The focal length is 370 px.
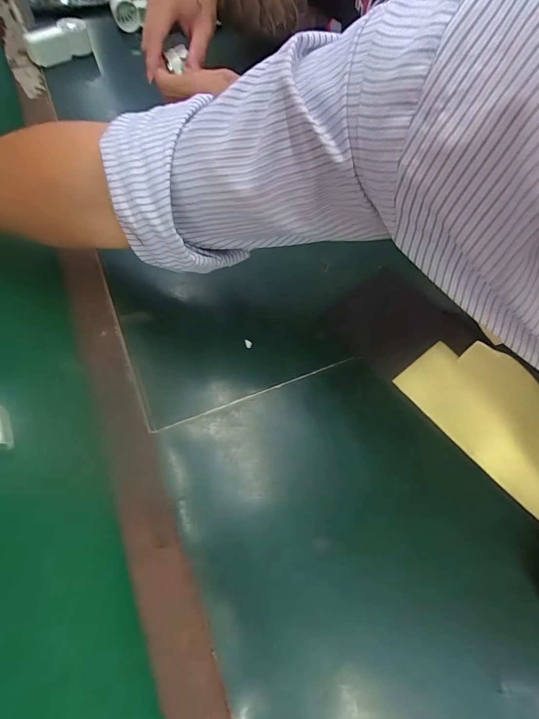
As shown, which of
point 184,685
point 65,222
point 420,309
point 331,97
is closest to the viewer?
point 331,97

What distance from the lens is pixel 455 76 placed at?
0.144 meters

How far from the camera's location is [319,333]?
0.389 meters

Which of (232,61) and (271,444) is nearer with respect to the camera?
(271,444)

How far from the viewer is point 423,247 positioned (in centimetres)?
19.9

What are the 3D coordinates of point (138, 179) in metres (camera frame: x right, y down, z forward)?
(-0.083, -0.114, 0.234)

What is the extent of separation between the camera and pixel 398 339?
1.230 ft

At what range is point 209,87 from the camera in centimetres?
42.7

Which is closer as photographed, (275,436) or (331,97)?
(331,97)

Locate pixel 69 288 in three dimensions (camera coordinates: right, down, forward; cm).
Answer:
(-19.8, -7.0, 36.5)

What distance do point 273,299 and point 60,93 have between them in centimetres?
53.2

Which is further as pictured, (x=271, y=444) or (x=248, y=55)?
(x=248, y=55)

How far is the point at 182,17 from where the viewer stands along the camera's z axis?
441mm

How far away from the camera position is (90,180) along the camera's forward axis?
27.4 cm

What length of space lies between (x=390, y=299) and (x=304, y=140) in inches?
8.14

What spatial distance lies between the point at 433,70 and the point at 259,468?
277 mm

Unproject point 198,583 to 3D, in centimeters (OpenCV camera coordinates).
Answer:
(-5.1, 16.1, 26.6)

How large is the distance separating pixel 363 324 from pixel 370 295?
1.18 inches

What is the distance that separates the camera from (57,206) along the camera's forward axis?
282 mm

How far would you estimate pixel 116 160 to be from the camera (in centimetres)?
23.7

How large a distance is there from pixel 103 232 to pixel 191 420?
171 mm

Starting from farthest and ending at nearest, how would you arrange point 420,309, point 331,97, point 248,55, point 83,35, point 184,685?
1. point 248,55
2. point 83,35
3. point 420,309
4. point 184,685
5. point 331,97
